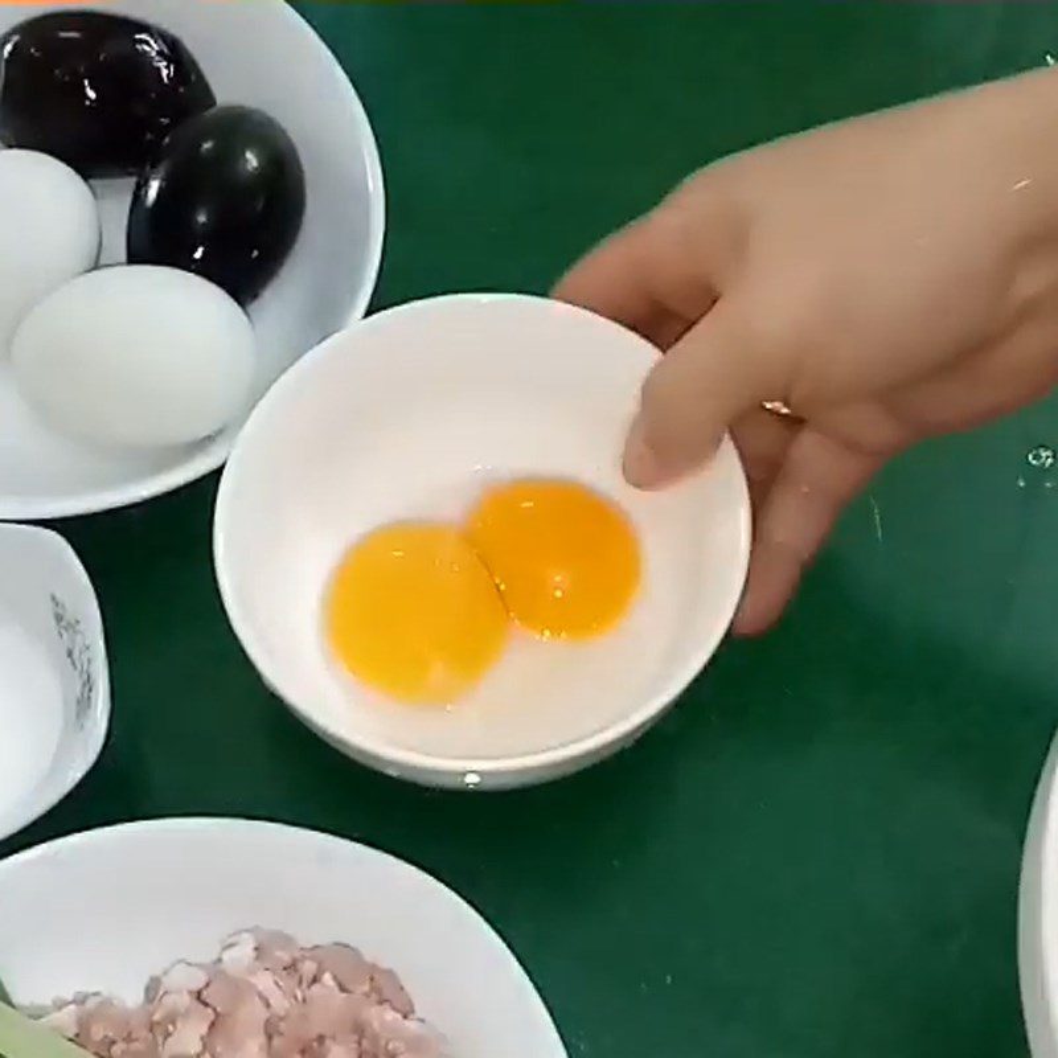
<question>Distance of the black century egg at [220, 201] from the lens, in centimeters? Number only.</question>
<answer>68</answer>
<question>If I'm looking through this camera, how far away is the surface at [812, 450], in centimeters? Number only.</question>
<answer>66</answer>
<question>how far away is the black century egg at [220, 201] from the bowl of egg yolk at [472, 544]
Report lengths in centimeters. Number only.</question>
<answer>10</answer>
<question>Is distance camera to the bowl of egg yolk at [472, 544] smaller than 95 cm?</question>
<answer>Yes.</answer>
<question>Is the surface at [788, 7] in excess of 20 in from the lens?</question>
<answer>Yes.</answer>
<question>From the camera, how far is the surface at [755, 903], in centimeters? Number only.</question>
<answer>63</answer>
